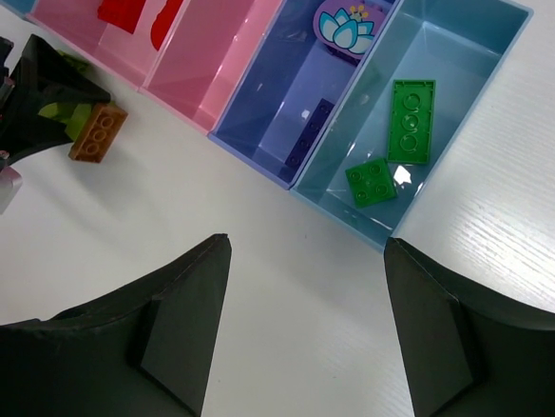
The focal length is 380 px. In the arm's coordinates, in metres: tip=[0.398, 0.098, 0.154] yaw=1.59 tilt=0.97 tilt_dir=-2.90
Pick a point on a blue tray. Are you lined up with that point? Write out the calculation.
Blue tray: pixel (451, 41)
Going straight down, the gripper lands at: (349, 237)
Offset right in the image ≈ 0.070 m
Offset up in the image ≈ 0.149 m
Image right, in the arm's axes = (cos(yaw), sin(yaw)) = (cos(1.59), sin(1.59)) = (-0.019, 1.000)
Image up, in the arm's axes = (-sin(yaw), cos(yaw)) = (-1.000, -0.019)
Move = offset right · image right + offset up · image up = 0.070 · (-0.019, 1.000) + 0.149 · (-1.000, -0.019) = (-0.150, 0.067) m
Target = tip + move = (0.398, 0.098) + (-0.150, 0.067) = (0.248, 0.165) m
Length of the move = √((-0.150)² + 0.067²) = 0.164 m
Lined up (within 0.02 m)? 0.164 ≥ 0.02, so no
